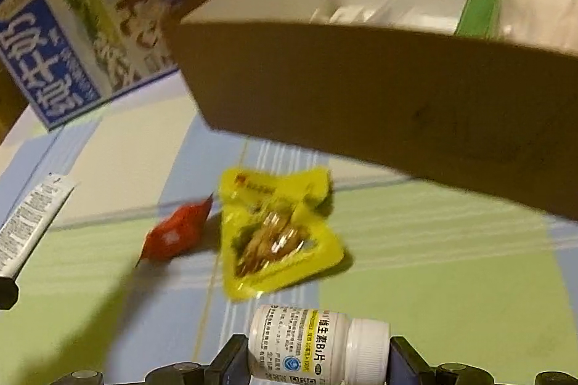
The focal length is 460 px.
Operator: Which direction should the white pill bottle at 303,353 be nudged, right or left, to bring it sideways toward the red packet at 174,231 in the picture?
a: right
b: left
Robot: b
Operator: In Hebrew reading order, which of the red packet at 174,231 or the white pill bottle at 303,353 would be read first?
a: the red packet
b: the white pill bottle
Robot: b
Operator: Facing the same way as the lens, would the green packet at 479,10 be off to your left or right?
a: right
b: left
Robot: a
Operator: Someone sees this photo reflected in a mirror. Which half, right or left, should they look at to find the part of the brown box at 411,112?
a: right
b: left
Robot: b
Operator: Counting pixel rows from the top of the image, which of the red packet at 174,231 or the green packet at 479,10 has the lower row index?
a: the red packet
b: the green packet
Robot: b
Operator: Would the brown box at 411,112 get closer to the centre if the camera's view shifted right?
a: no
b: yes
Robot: b
